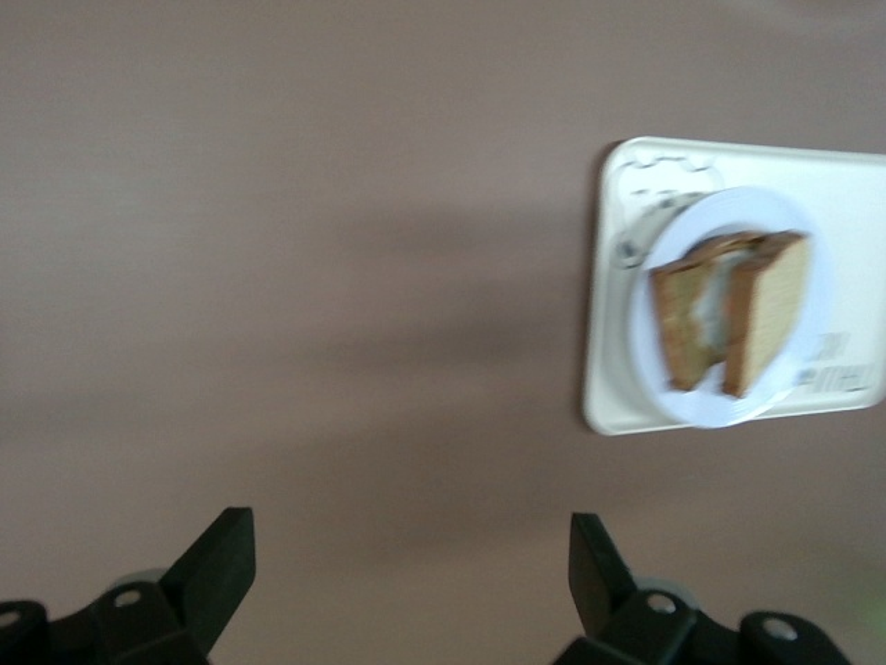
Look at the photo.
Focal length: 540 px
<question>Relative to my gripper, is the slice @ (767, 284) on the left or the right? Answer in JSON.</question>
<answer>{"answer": "right"}</answer>
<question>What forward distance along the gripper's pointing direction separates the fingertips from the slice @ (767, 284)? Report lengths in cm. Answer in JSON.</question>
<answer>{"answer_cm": 25.5}</answer>
